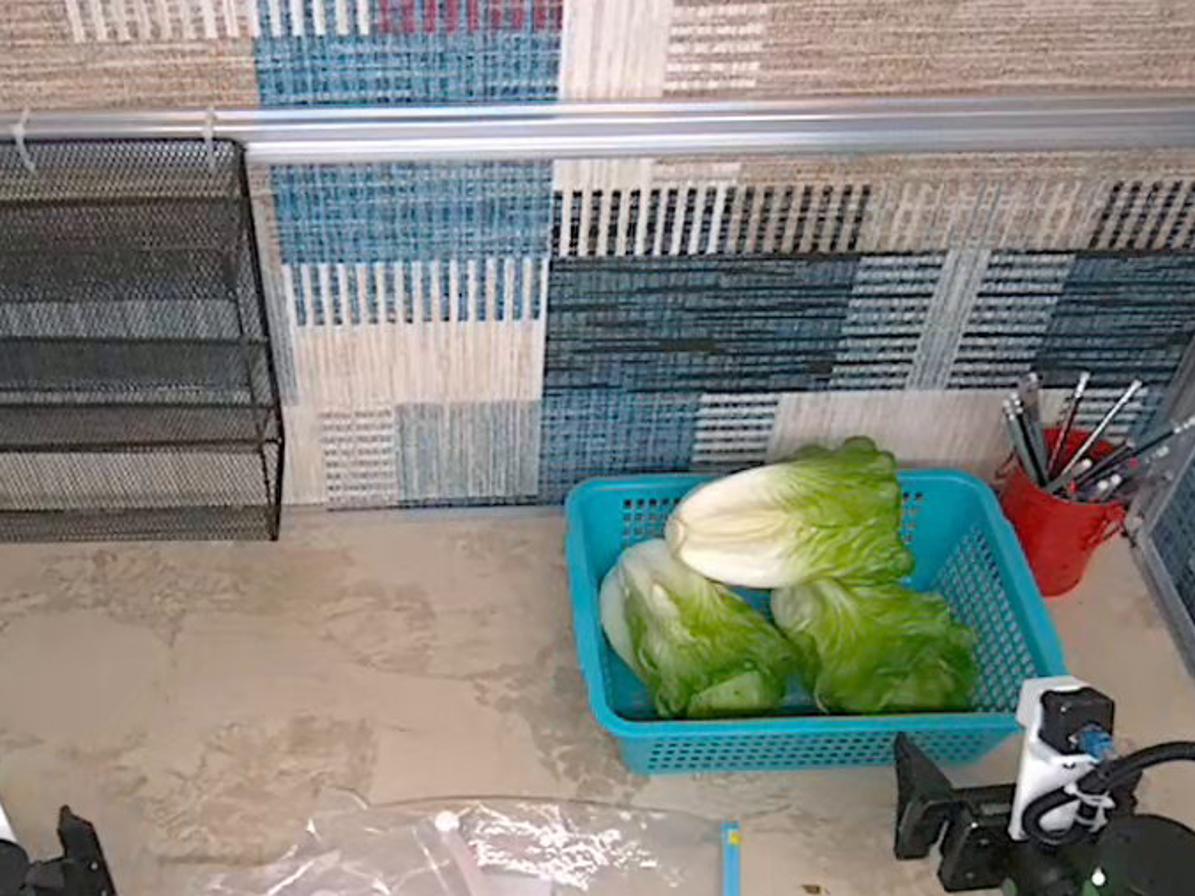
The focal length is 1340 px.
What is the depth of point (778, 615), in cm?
109.3
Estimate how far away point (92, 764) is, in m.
1.071
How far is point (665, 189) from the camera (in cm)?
103.0
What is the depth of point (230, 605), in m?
1.169
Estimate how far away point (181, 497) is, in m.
1.244
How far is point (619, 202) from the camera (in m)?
1.034
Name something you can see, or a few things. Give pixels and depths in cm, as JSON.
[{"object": "black wire shelf rack", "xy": [25, 336], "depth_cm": 111.3}, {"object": "red utensil cup", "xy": [1056, 515], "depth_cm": 110.0}]
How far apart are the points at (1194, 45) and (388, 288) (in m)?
0.605
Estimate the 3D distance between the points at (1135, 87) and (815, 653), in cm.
46.1
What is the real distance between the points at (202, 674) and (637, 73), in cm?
58.8
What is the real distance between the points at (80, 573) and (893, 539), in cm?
69.1
